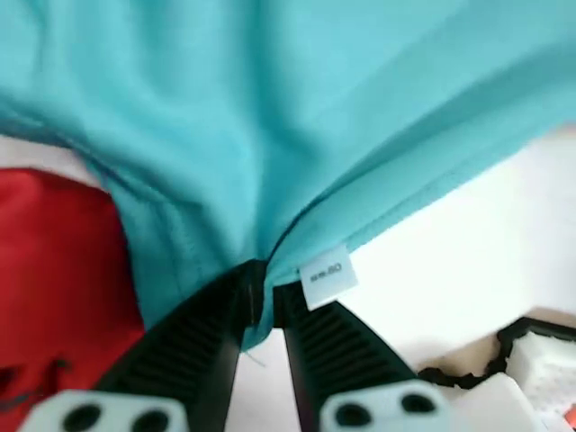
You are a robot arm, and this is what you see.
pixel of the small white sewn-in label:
column 324, row 274
